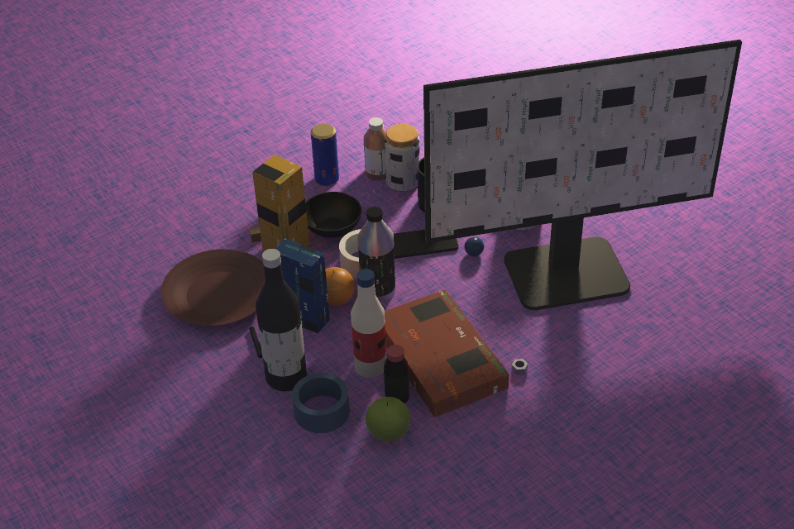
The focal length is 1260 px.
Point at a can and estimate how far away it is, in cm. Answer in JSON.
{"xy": [325, 154], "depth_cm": 265.2}
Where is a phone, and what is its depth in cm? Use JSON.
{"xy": [418, 245], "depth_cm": 255.4}
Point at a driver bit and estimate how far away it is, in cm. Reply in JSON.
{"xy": [255, 341], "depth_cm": 236.4}
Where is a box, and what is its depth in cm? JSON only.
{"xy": [306, 282], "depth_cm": 230.6}
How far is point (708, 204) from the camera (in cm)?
263.8
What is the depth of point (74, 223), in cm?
264.3
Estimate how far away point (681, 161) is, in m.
2.350
